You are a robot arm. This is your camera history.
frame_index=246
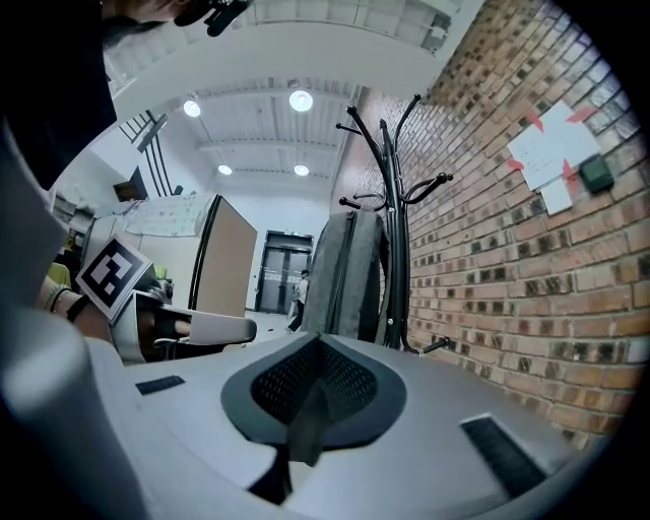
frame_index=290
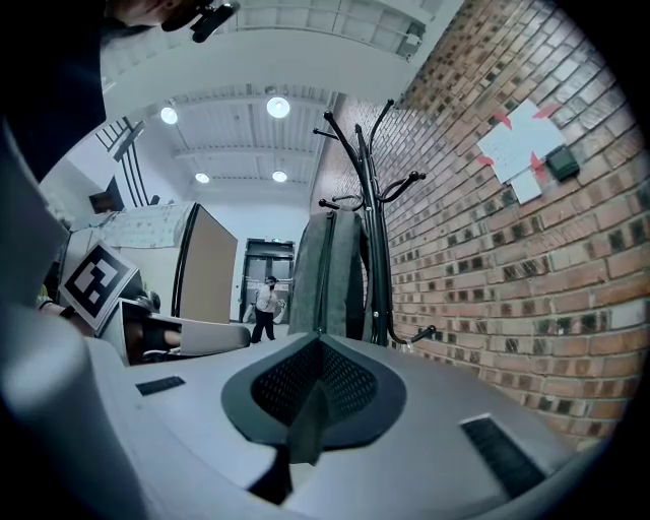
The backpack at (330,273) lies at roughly 7.4 in from the camera.
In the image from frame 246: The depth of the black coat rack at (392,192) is 13.2 in.
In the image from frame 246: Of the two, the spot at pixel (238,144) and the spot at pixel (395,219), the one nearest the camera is the spot at pixel (395,219).
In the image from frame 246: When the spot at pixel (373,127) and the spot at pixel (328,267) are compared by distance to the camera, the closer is the spot at pixel (328,267).
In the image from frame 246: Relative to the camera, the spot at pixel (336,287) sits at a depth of 6.9 in.
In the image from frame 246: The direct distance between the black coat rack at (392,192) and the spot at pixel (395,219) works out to 2.9 in.
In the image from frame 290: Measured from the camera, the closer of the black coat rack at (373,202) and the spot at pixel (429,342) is the black coat rack at (373,202).
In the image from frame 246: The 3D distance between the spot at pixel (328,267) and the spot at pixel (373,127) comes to 94.8 in.
